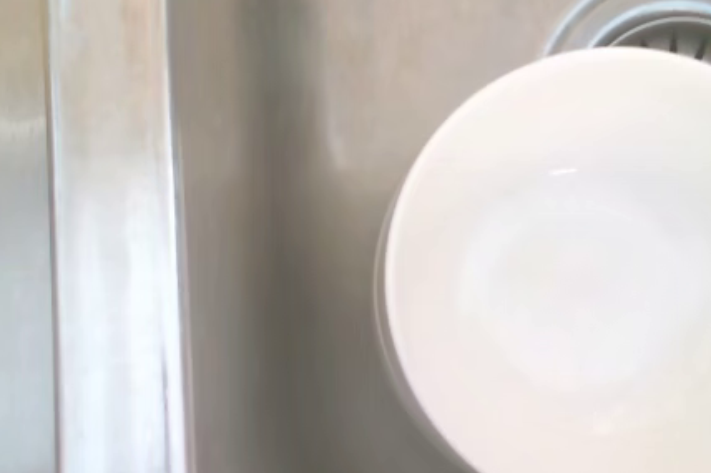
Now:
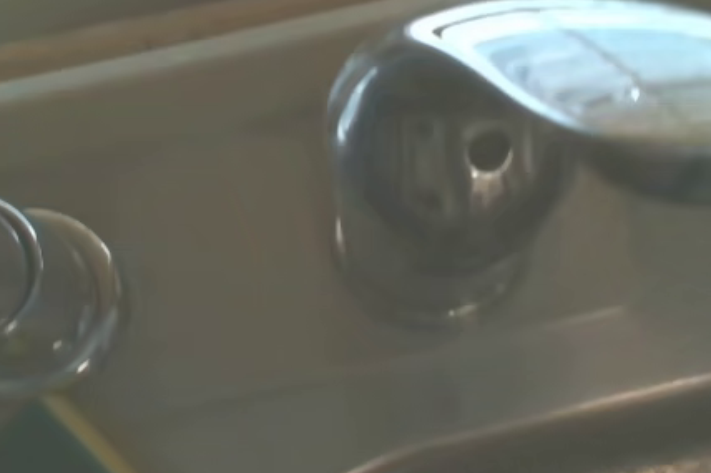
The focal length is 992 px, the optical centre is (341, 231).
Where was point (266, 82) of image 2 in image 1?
out of view
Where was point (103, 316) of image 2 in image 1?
out of view
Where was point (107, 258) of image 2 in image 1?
out of view
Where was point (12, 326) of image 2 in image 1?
out of view
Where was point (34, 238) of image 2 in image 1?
out of view
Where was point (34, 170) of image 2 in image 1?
out of view
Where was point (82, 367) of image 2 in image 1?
out of view
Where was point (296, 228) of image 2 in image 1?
out of view
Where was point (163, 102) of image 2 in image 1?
out of view
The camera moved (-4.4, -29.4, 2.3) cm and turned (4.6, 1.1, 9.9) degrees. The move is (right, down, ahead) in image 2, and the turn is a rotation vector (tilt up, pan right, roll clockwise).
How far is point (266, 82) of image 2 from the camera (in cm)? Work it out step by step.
In image 1: out of view, so can't triangulate
Depth by eye ~ 26.4 cm
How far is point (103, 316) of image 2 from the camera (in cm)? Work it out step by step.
In image 1: out of view, so can't triangulate
Depth by eye ~ 24.5 cm
